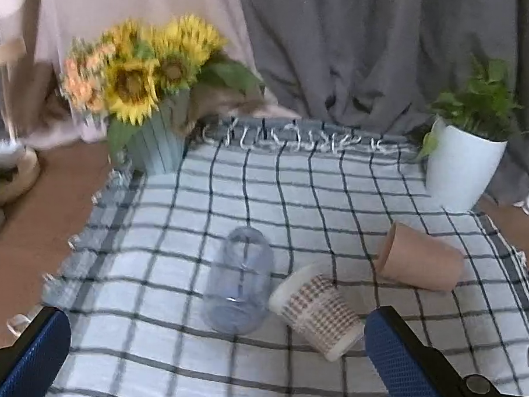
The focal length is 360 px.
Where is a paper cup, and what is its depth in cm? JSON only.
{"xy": [318, 318], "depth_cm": 33.9}
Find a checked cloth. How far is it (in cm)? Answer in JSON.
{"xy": [164, 372], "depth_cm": 34.8}
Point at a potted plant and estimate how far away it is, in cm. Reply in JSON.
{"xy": [469, 156], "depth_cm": 47.0}
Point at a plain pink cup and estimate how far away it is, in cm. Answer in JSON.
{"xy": [420, 262], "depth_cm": 39.2}
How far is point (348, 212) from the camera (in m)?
0.55
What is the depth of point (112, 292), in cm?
43.5
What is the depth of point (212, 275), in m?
0.46
